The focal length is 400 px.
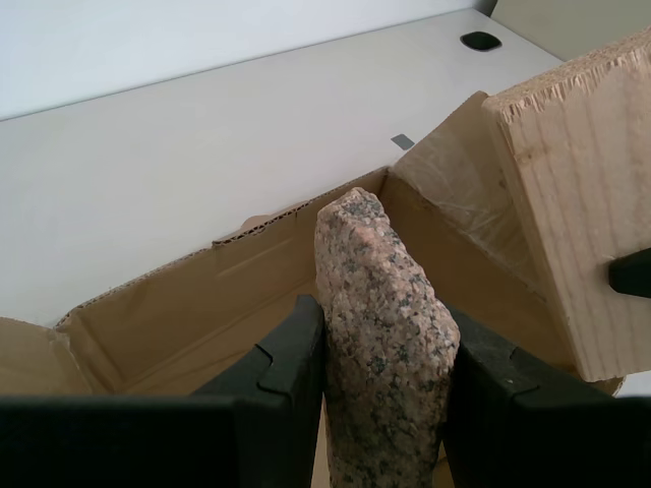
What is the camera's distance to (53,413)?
0.035 meters
